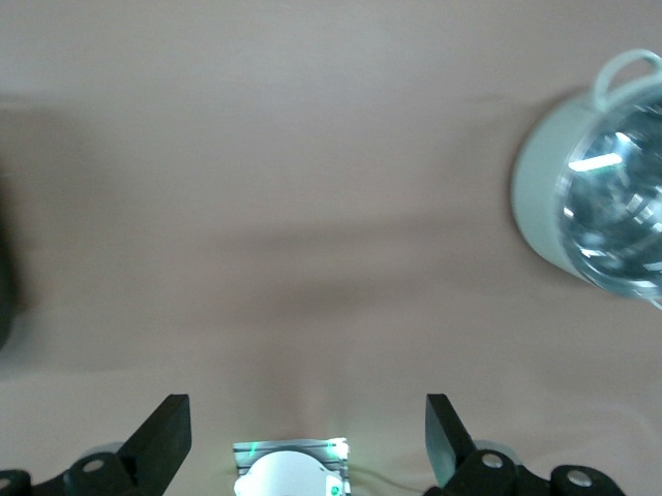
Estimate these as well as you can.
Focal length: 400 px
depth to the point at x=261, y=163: 21.4 in
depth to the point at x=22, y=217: 22.3 in
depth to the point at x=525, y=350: 24.7 in
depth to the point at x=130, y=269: 23.2 in
